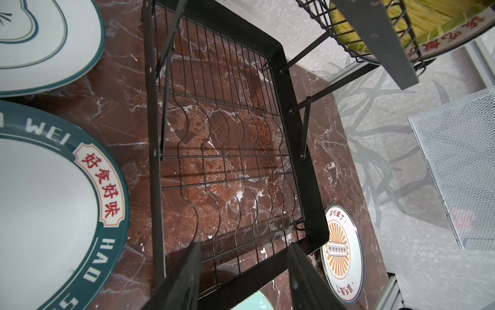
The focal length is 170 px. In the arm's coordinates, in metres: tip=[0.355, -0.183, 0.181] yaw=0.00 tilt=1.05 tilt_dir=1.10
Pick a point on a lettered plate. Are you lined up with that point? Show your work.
Lettered plate: pixel (53, 201)
Where the gripper would land if lowered straight down: (164, 244)
Error right in the image: about -0.109 m
Error up in the image: about 0.037 m
Image right, in the arm's axes = (cos(yaw), sin(yaw)) = (cos(0.00), sin(0.00)) = (1.000, 0.000)
Image up, in the arm's axes = (-sin(yaw), cos(yaw)) = (0.000, 1.000)
Move = error right * image right + error up * image up = -0.109 * (1.000, 0.000) + 0.037 * (0.000, 1.000) = (-0.109, 0.037) m
Goal = tip + move = (0.355, -0.183) + (-0.109, 0.037) = (0.246, -0.146) m
Length of the move = sqrt((-0.109)^2 + 0.037^2) = 0.115 m
Lined up (within 0.02 m)? 0.115 >= 0.02, so no
